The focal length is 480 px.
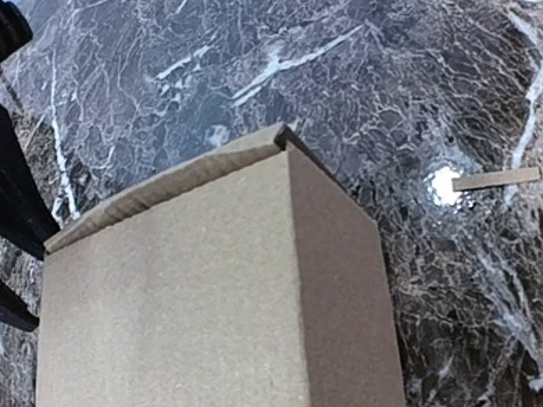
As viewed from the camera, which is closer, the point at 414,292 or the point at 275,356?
the point at 275,356

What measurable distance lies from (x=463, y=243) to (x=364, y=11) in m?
0.119

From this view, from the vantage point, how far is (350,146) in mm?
179

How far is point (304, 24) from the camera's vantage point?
221 mm

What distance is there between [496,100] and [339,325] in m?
0.103

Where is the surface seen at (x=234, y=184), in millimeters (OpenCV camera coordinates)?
(-9, -5, 113)

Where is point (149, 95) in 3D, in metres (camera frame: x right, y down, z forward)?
(-0.072, -0.064, 0.269)

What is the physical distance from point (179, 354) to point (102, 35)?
317 millimetres

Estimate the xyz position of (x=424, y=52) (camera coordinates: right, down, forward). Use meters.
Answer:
(0.061, -0.061, 0.177)

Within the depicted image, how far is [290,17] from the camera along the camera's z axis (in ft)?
0.748

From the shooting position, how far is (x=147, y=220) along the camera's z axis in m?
0.127

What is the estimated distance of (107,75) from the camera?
0.310m

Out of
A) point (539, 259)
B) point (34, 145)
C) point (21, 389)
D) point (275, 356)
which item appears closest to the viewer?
point (275, 356)

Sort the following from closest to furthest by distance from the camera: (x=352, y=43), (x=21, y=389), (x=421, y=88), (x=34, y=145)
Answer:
1. (x=421, y=88)
2. (x=352, y=43)
3. (x=21, y=389)
4. (x=34, y=145)

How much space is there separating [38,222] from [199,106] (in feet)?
0.329

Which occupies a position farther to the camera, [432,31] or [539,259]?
[432,31]

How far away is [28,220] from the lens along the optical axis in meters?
0.180

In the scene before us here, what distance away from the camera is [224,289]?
0.103 metres

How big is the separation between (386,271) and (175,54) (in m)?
0.189

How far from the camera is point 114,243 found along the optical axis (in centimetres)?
13.2

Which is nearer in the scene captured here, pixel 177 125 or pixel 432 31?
pixel 432 31

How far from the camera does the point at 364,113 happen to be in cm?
18.1

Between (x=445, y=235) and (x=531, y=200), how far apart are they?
0.100 feet
